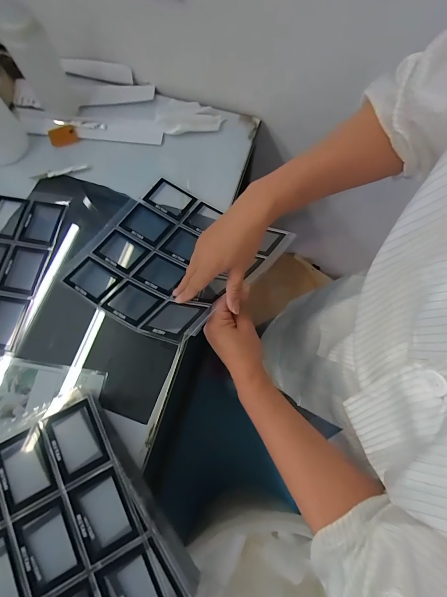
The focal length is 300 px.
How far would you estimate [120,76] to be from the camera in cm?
65.4

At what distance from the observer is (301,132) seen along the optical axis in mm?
655

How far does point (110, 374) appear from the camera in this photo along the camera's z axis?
0.483 meters

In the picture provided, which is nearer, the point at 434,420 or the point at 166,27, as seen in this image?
the point at 434,420

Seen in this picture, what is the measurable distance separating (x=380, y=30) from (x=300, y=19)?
108 millimetres

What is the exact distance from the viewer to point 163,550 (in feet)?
1.199

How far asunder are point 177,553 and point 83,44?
0.884 metres

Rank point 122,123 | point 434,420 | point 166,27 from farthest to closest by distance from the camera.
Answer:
point 122,123
point 166,27
point 434,420

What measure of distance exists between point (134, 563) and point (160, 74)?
0.811 m

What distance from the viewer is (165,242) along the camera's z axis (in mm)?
529

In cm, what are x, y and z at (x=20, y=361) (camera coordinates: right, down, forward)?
(-32.0, 10.0, 47.7)

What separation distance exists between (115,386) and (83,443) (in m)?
0.098

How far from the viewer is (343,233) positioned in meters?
0.947

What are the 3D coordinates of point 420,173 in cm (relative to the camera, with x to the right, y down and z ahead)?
(21.9, -13.8, 33.6)

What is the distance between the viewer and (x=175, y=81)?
2.027 ft

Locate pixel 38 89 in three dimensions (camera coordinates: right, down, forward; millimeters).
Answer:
(-352, -397, 575)

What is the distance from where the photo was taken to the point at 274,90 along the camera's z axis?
0.562 m

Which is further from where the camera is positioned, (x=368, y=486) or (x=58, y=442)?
(x=58, y=442)

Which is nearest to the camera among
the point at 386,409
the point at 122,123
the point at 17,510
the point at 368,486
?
the point at 386,409

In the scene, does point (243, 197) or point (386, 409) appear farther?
point (243, 197)

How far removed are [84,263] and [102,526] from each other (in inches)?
14.98

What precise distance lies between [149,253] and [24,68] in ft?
1.291

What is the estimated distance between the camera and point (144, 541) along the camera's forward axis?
363mm
